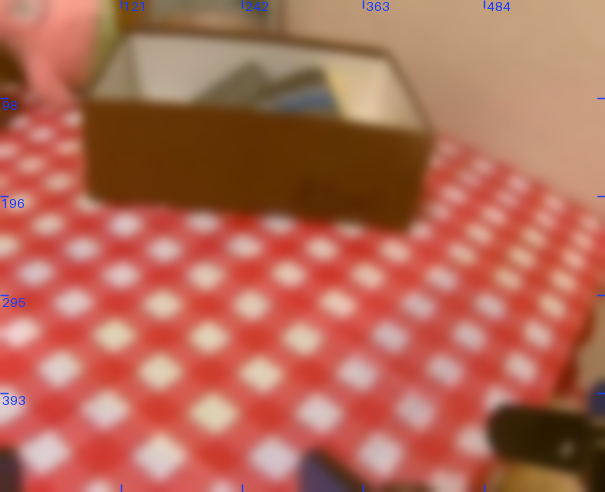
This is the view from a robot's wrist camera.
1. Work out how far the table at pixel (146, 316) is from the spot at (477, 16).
Around 59.3 cm
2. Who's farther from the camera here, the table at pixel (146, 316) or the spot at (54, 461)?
The table at pixel (146, 316)
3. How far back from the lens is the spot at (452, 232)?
Around 64.4 cm
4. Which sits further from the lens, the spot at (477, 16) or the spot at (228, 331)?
The spot at (477, 16)
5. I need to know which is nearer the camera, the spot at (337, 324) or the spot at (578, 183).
The spot at (337, 324)
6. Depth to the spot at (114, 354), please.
Around 43.3 cm
